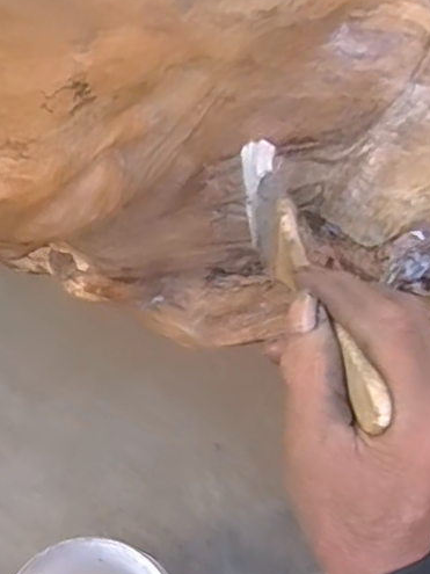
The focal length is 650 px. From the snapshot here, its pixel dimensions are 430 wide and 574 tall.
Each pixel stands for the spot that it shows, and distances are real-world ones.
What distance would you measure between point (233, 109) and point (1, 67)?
0.548ft

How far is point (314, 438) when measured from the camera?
0.263 m

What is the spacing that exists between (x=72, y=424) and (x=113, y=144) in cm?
49.1

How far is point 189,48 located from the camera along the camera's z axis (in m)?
0.339

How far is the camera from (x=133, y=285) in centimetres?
47.5

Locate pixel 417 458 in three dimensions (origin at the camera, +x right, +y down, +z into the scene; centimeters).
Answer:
(7.5, 6.5, 24.7)

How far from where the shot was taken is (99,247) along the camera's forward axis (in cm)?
44.3

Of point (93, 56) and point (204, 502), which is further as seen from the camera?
point (204, 502)

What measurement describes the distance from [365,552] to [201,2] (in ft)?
0.836

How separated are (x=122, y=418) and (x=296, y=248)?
503 millimetres

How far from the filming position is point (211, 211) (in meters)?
0.432

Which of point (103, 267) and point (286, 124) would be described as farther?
point (103, 267)

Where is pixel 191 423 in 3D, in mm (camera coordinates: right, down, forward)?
(-29, 168, 783)

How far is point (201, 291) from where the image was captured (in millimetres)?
499

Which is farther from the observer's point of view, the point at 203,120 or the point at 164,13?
the point at 203,120

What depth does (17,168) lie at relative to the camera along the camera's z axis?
0.287m

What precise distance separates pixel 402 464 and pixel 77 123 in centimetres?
20.4

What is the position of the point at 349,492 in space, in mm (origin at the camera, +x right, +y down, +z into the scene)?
(54, 83, 258)

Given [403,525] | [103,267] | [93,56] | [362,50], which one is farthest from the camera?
[103,267]

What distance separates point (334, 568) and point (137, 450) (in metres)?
0.519

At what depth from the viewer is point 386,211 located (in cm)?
41.0

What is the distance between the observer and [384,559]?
26.3 cm

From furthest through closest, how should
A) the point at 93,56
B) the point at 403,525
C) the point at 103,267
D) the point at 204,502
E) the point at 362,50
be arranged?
the point at 204,502 > the point at 103,267 > the point at 362,50 > the point at 93,56 > the point at 403,525
